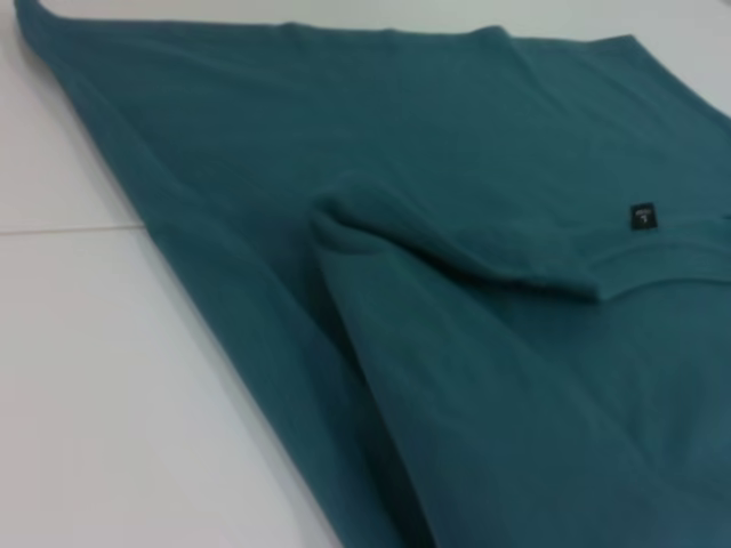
Depth of pixel (466, 171) from the viewer?
(A) 41.8 centimeters
(B) 27.7 centimeters
(C) 18.4 centimeters
A
Has pixel (596, 136) got more than 70 centimeters of space between it and the camera?
(A) No
(B) Yes
A
Check the photo: how much farther is pixel (506, 225) than pixel (385, 328)?
(A) 8.4 centimeters
(B) 5.4 centimeters
(C) 13.2 centimeters
(D) 20.5 centimeters
A
